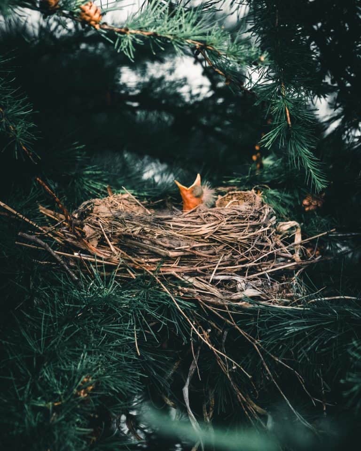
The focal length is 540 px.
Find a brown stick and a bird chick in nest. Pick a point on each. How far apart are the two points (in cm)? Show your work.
Brown stick: pixel (51, 253), depth ≈ 32.2 cm
Bird chick in nest: pixel (196, 194), depth ≈ 40.9 cm
Gap across the image ≈ 9.8 cm
Depth gap = 40.9 − 32.2 = 8.7 cm
Straight-line distance = √(gap across the image² + depth gap²) = √(9.8² + 8.7²) = 13.1 cm
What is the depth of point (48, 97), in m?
0.42
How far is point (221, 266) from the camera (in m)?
0.35
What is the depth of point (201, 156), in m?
0.48
